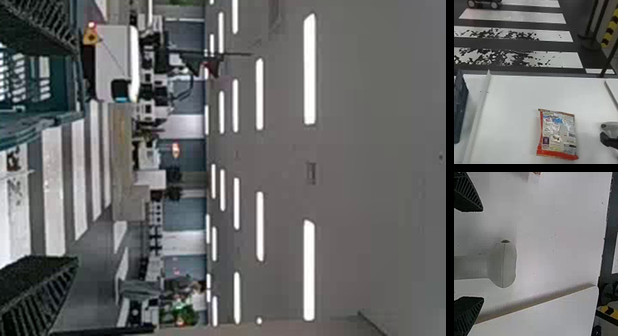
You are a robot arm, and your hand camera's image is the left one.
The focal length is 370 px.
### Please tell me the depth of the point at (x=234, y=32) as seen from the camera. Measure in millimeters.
8487 millimeters

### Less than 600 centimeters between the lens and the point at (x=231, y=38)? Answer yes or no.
no

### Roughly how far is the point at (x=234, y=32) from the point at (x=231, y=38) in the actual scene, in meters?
0.621 meters

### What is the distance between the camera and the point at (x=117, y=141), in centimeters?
675.6 centimeters

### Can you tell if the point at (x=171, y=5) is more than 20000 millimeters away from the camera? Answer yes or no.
no

